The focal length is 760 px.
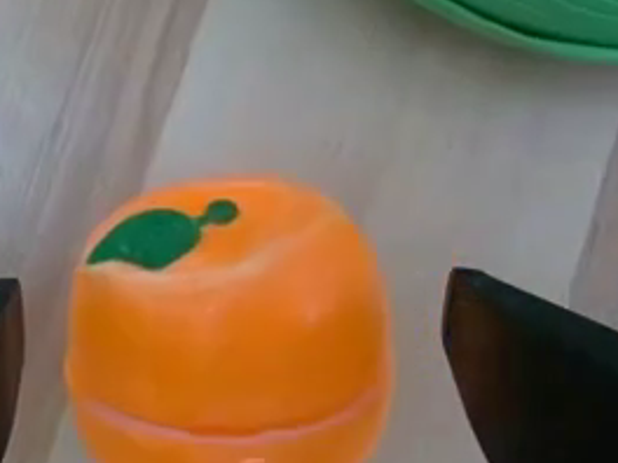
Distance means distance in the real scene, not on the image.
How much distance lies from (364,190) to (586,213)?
4.6cm

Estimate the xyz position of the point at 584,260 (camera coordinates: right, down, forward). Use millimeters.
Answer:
(54, 5, 167)

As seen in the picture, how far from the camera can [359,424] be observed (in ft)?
0.374

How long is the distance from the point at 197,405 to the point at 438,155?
0.080 metres

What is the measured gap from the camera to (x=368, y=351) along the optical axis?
0.115m

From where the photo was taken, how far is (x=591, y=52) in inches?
5.66

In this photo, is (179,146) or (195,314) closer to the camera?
(195,314)

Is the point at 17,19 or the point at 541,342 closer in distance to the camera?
the point at 541,342

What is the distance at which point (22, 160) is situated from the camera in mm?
143

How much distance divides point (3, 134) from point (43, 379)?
49mm

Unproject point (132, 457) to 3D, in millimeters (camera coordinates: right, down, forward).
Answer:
(-26, 33, 109)

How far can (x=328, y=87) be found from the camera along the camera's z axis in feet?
0.512

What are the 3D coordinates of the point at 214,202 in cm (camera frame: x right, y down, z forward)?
(-1.5, -0.5, 11.8)

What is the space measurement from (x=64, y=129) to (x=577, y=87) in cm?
10.5

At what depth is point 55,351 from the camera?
0.475 feet

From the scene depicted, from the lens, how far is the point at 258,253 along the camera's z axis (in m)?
0.111

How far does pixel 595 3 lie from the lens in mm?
134

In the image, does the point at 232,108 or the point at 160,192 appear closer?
the point at 160,192

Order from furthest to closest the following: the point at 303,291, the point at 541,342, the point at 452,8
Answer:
the point at 452,8, the point at 303,291, the point at 541,342

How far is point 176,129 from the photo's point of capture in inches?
5.89

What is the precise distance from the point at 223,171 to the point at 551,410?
0.081 metres

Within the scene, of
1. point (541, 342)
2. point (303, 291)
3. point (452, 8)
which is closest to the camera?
point (541, 342)
